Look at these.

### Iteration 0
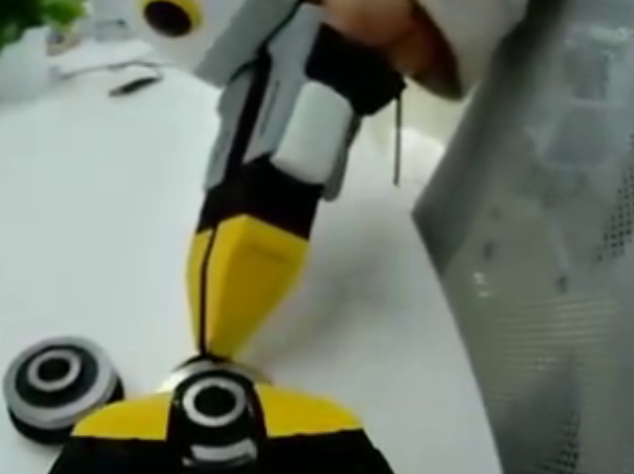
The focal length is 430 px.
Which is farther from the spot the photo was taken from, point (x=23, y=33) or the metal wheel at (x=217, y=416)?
Between point (x=23, y=33) and the metal wheel at (x=217, y=416), the more distant from the lens is point (x=23, y=33).

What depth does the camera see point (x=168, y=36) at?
The depth at point (x=168, y=36) is 0.17 m.

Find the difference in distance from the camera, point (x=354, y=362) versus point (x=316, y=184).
The distance from the camera to point (x=354, y=362) minus the distance to point (x=316, y=184) comes out to 0.02 m.

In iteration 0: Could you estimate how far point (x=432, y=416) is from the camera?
The camera is separated from point (x=432, y=416) by 0.15 m.

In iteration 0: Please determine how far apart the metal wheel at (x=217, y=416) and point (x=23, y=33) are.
Point (x=23, y=33) lies at a distance from the metal wheel at (x=217, y=416) of about 0.77 m.


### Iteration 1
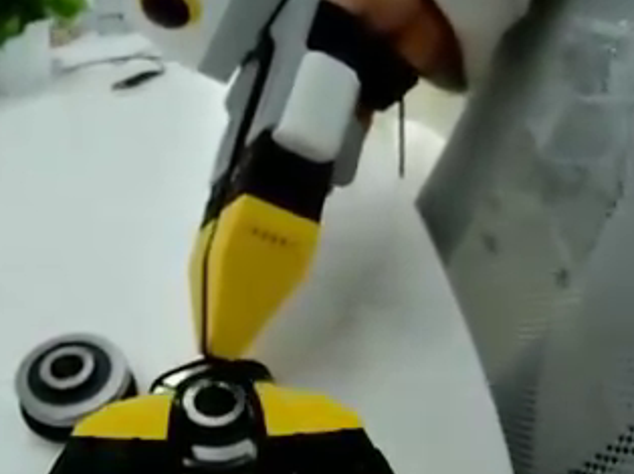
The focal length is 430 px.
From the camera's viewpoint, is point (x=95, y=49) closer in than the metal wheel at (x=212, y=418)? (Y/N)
N

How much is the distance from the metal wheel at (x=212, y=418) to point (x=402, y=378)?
From the metal wheel at (x=212, y=418) to point (x=402, y=378) it is 0.08 m.

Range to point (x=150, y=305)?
Point (x=150, y=305) appears at a camera distance of 0.19 m.

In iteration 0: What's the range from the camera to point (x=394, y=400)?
From where the picture was taken, point (x=394, y=400) is about 0.16 m away.

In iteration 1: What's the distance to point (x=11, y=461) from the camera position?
Seen from the camera, point (x=11, y=461) lies at a depth of 0.11 m.

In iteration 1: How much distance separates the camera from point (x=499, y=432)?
In camera coordinates, point (x=499, y=432) has a depth of 0.14 m.

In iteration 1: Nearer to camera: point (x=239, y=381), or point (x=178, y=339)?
Between point (x=239, y=381) and point (x=178, y=339), the one that comes first in depth is point (x=239, y=381).

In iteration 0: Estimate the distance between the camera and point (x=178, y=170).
The depth of point (x=178, y=170) is 0.33 m.

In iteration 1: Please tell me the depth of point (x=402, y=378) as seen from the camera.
Along the camera's viewing axis, point (x=402, y=378) is 0.16 m out.

